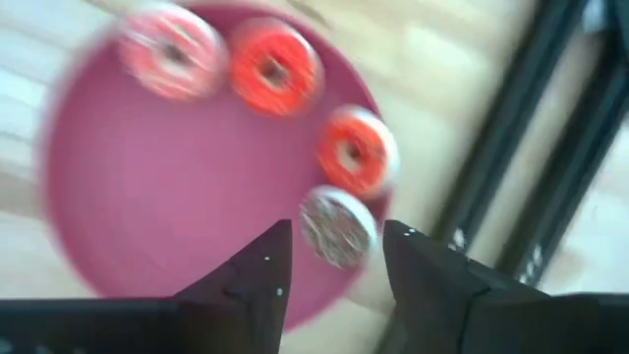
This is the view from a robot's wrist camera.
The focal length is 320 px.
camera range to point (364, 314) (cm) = 22.2
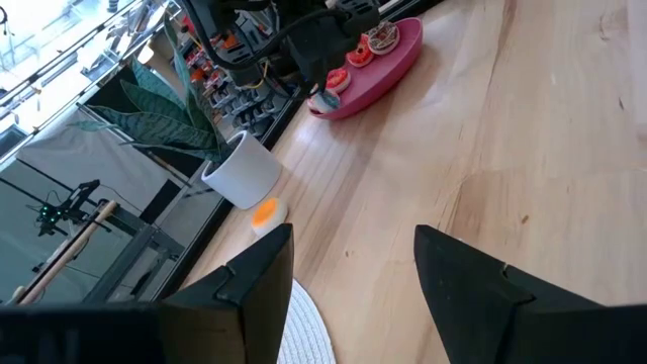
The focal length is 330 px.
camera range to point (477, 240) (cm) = 19.8
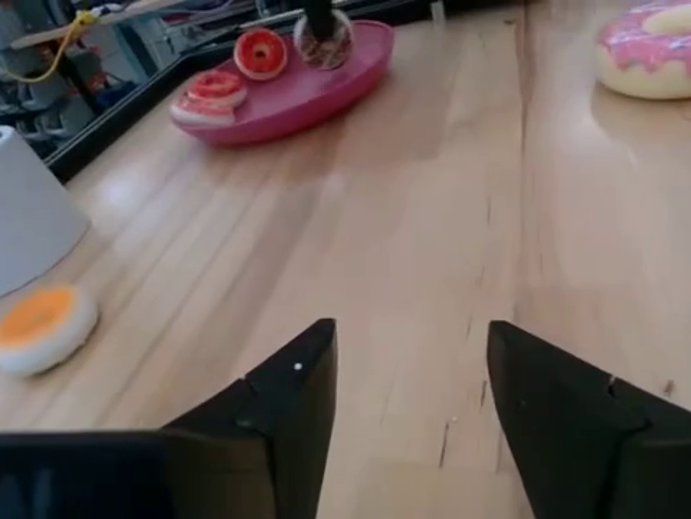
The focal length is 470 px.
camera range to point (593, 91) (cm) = 26.7
